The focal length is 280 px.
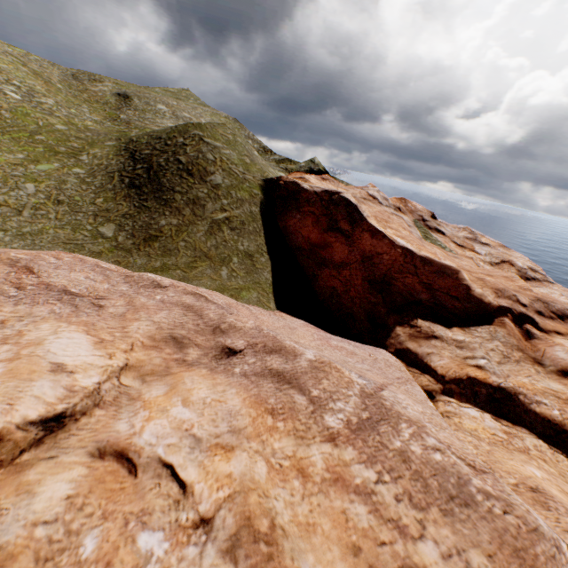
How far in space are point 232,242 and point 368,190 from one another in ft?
67.0

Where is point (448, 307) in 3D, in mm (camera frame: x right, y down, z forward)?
(14483, 2069, 24984)

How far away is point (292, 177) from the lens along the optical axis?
31.4 m

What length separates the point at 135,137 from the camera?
110 feet

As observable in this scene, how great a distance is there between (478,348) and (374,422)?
15.0m

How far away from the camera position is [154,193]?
25391 millimetres

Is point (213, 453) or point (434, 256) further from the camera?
point (434, 256)

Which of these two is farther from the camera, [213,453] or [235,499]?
[213,453]

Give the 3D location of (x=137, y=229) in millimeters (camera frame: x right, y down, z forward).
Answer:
(-11920, -4429, 23047)

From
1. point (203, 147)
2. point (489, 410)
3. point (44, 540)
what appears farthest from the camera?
point (203, 147)

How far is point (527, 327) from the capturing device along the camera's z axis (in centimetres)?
2419

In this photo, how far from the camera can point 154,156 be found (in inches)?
1106

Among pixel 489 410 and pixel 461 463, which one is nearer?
pixel 461 463

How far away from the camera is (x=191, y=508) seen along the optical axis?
9.34m

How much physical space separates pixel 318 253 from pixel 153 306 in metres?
15.9

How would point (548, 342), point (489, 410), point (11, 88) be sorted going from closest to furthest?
point (489, 410) < point (548, 342) < point (11, 88)

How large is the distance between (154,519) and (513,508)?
38.9 feet

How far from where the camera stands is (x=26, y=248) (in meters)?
19.2

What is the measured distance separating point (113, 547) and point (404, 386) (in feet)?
50.4

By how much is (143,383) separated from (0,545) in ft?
19.7

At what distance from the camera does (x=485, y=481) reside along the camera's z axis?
10453 millimetres

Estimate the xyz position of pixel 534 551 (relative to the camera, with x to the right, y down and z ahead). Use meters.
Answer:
(7.70, 8.21, 8.72)

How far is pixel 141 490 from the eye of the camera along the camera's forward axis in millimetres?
9531
